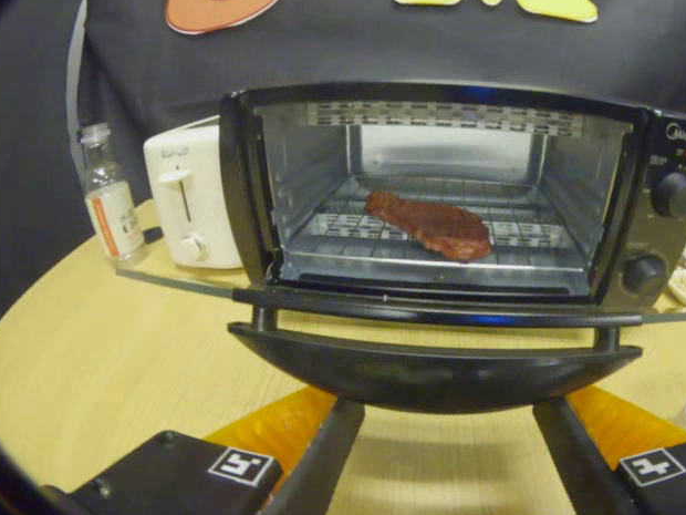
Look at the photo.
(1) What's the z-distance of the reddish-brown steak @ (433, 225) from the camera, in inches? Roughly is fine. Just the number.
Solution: 11
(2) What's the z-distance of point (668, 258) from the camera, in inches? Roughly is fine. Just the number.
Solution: 7
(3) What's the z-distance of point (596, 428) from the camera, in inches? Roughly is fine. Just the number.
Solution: 3
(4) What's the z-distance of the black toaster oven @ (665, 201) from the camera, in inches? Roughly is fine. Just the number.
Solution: 6
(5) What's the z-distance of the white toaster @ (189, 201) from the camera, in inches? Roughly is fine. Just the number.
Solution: 13
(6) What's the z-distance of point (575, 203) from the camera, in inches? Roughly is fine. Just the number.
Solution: 10
